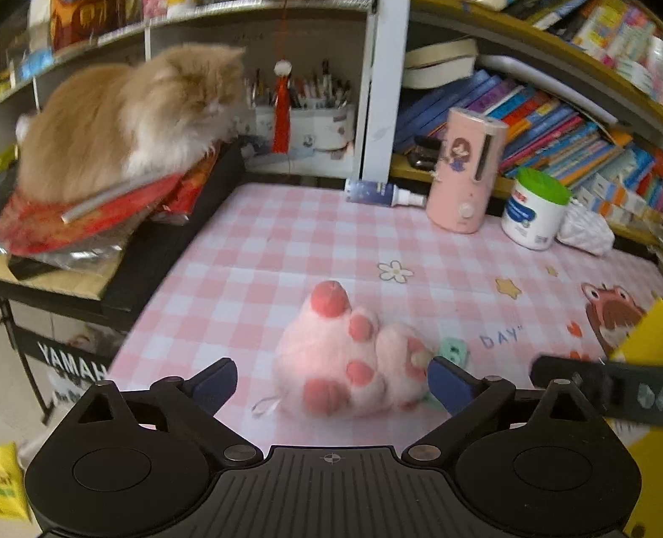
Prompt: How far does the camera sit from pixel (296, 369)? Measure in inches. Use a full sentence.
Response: From where the picture was taken, pixel (296, 369) is about 6.8 inches away.

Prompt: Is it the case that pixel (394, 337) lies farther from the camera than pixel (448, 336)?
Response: no

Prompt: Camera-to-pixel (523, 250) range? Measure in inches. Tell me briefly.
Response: The photo places pixel (523, 250) at a depth of 15.8 inches.

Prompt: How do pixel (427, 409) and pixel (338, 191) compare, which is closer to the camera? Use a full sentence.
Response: Between pixel (427, 409) and pixel (338, 191), the one more in the foreground is pixel (427, 409).

